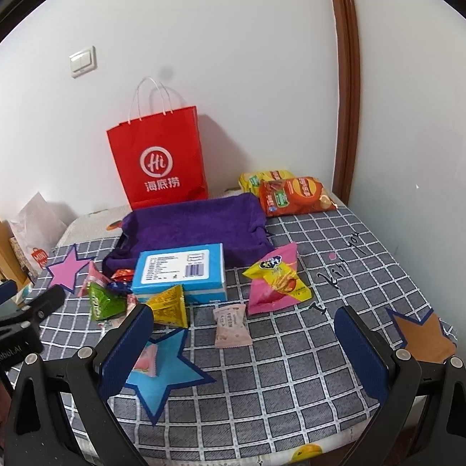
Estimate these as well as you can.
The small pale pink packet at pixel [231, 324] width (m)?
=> 0.047 metres
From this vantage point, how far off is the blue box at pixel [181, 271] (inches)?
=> 13.5 inches
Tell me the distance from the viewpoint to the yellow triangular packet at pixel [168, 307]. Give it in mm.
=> 306 millimetres
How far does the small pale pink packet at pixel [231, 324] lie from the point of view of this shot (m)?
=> 0.317 metres
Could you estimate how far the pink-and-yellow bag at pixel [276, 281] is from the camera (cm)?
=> 33.3 centimetres
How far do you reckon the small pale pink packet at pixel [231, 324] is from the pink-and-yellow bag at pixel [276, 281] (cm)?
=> 9.5 centimetres
